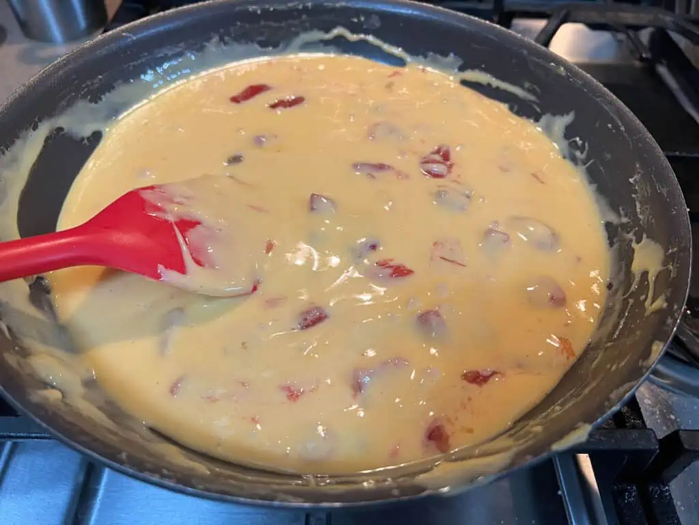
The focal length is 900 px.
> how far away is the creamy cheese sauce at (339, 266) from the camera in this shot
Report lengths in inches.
The range from the camera to the creamy cheese sauce at (339, 266) is 15.2 in.
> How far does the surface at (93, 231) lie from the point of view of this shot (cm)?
The depth of the surface at (93, 231) is 35.4 cm.
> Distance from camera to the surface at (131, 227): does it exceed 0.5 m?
no
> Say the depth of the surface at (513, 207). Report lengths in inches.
The camera is separated from the surface at (513, 207) by 16.5 in.
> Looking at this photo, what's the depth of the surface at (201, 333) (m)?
The estimated depth of the surface at (201, 333) from the camera is 0.366 m.
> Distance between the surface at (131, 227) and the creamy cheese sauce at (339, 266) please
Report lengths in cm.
Going straight from the surface at (131, 227) to the creamy cheese sauce at (339, 266) covers 8.8 cm.
